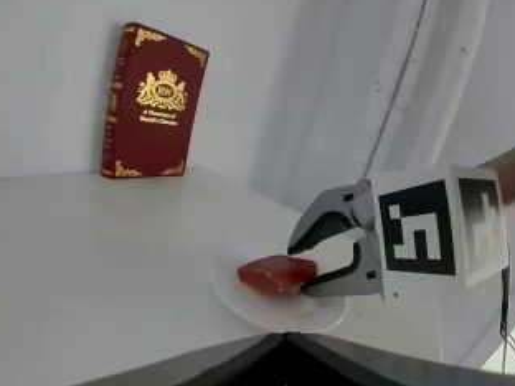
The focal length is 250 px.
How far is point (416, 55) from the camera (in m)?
0.625
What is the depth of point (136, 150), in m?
0.424
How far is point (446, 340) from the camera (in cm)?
83.6
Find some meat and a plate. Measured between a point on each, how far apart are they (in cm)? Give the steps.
Meat: at (274, 273), depth ≈ 23.7 cm
Plate: at (241, 296), depth ≈ 23.2 cm
Offset in the image plane ≈ 3.9 cm
Depth offset = 23.7 - 23.2 = 0.5 cm
Total distance = √(offset in the image plane² + depth offset²) = √(3.9² + 0.5²) = 3.9 cm
